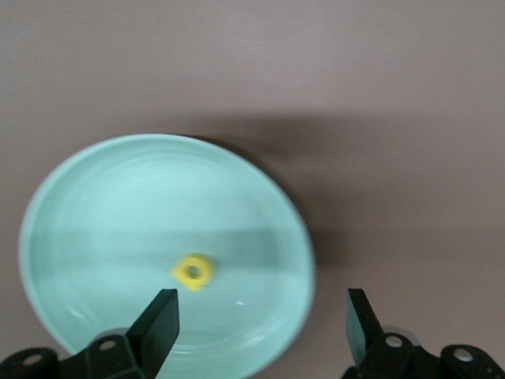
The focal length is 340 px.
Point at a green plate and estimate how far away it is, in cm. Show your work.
Pixel: (135, 203)
Edges: (19, 256), (313, 256)
Size in the image = 313 − 19 = 294 px
Actual size ≈ 19.7 cm
Depth = focal length × actual size / size in the image = 340 × 19.7 / 294 = 22.8 cm
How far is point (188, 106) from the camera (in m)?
0.23
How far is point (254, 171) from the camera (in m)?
0.22
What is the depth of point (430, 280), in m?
0.26
